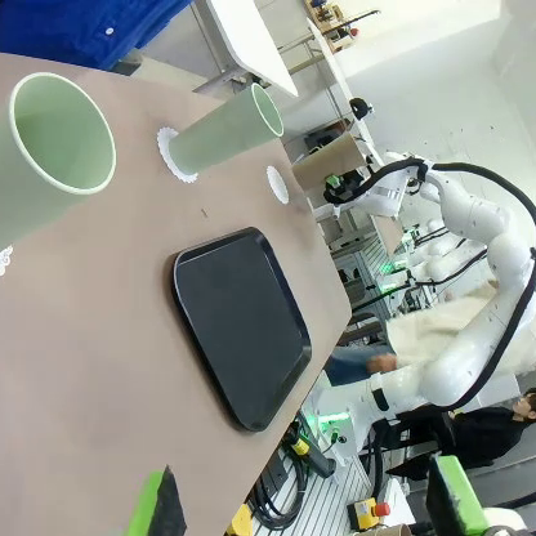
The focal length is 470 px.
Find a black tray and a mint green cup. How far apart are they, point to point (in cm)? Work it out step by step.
Black tray: at (229, 286), depth ≈ 67.9 cm
Mint green cup: at (246, 121), depth ≈ 59.1 cm
Offset in the image plane ≈ 22.2 cm
Depth offset = 67.9 - 59.1 = 8.8 cm
Straight-line distance = √(offset in the image plane² + depth offset²) = √(22.2² + 8.8²) = 23.9 cm
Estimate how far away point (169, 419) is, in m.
0.471
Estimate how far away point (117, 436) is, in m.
0.398
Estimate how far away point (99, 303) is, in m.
0.431
